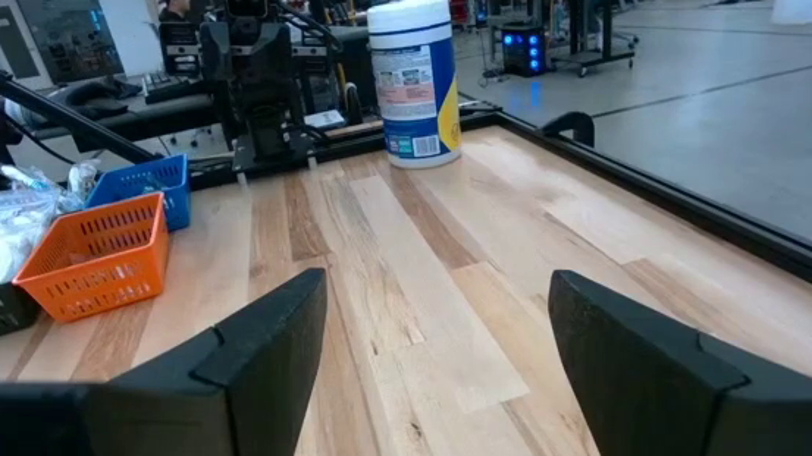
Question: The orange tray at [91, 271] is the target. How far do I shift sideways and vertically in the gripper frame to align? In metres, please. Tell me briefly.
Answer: Move 0.271 metres left and 0.140 metres down.

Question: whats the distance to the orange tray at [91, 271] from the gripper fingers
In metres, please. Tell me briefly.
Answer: I'd put it at 0.404 metres.

